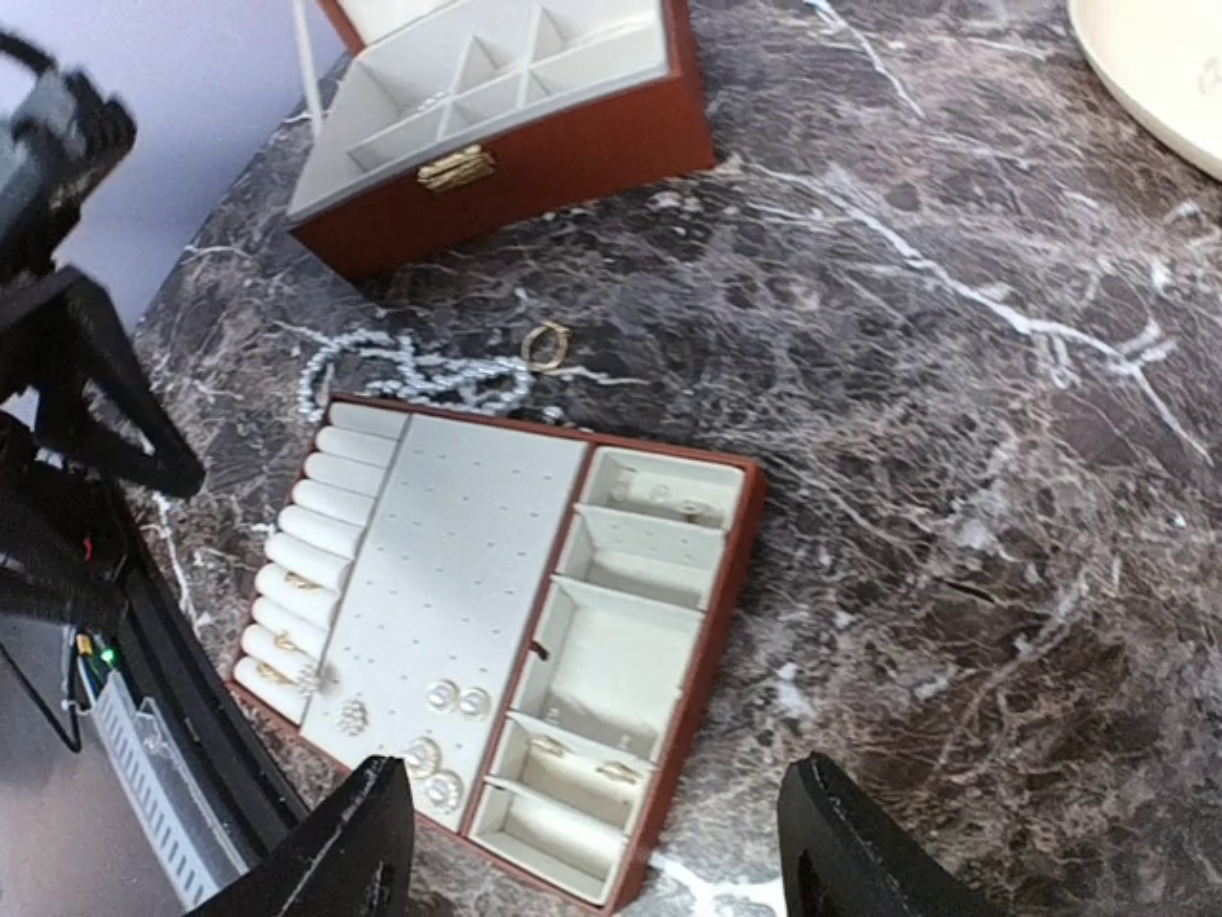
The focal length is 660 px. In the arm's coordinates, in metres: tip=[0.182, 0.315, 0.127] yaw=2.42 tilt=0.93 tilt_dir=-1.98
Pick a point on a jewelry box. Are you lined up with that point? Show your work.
Jewelry box: at (493, 602)
Where the gripper would land, going straight down: (738, 758)
Offset right in the image ≈ -0.079 m
Offset up in the image ≈ 0.055 m
Image right, in the arm's axes = (cos(yaw), sin(yaw)) = (cos(2.42), sin(2.42)) = (-0.751, 0.661)
Image up, in the arm's axes = (-sin(yaw), cos(yaw)) = (-0.661, -0.751)
Move = offset right × image right + offset up × image up = -0.079 × (-0.751, 0.661) + 0.055 × (-0.661, -0.751) = (0.023, -0.094) m
Goal = tip + move = (0.182, 0.315) + (0.023, -0.094) = (0.205, 0.221) m
Distance to move = √(0.023² + (-0.094)²) = 0.097 m
Lined up (within 0.02 m)? 0.097 ≥ 0.02, so no
